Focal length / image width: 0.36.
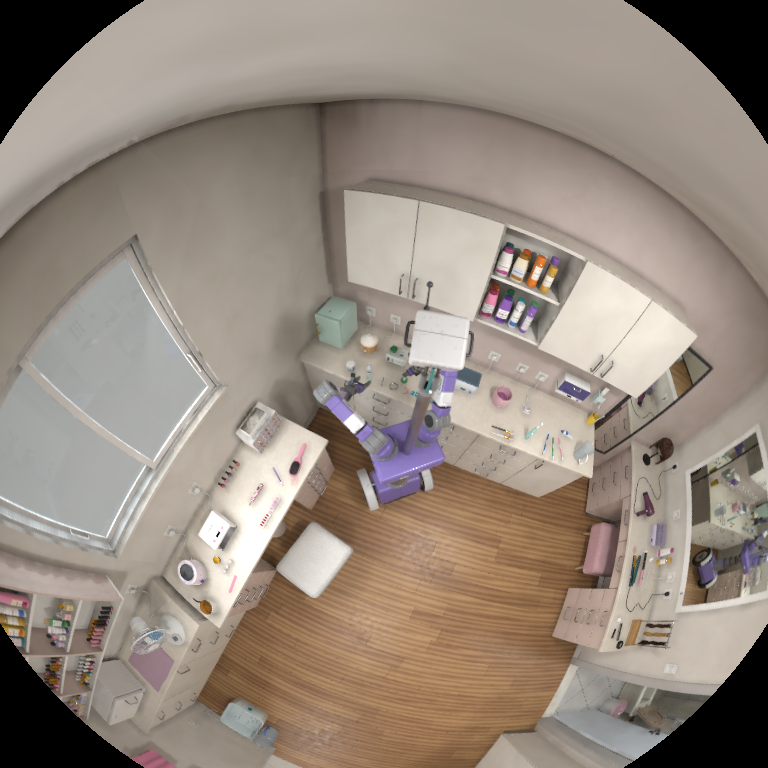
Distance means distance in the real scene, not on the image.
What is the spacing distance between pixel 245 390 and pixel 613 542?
10.809 ft

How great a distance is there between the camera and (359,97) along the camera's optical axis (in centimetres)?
76.6

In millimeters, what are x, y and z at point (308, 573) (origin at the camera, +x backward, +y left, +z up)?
(-1546, 531, -1332)

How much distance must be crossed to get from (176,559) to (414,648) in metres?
1.906

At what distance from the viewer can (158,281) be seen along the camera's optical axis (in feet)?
2.431

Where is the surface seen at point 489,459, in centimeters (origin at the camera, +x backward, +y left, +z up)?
(-197.1, -82.5, -59.1)

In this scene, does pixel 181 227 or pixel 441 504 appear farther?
pixel 441 504

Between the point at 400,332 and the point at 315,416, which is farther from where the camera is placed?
the point at 315,416

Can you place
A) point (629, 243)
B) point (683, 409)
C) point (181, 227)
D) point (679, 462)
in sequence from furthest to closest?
point (679, 462)
point (683, 409)
point (629, 243)
point (181, 227)

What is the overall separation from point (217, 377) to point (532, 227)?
1733 millimetres

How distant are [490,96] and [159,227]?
1.145 meters

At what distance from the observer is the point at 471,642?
146.4cm

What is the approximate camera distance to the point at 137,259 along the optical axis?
0.636 metres

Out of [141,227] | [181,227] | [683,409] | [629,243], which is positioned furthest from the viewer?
[683,409]

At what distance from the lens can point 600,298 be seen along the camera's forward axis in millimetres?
952

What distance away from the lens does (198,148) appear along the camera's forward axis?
57.5 cm

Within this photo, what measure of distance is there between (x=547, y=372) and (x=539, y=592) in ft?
6.533

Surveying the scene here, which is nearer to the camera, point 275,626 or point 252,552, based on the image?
point 252,552

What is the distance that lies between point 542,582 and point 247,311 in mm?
3133

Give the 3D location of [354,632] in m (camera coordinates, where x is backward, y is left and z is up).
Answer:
(-1.536, 0.237, -1.992)

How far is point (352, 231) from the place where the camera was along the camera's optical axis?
1308 mm

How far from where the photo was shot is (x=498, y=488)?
228.4cm

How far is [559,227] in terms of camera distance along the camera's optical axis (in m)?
1.000
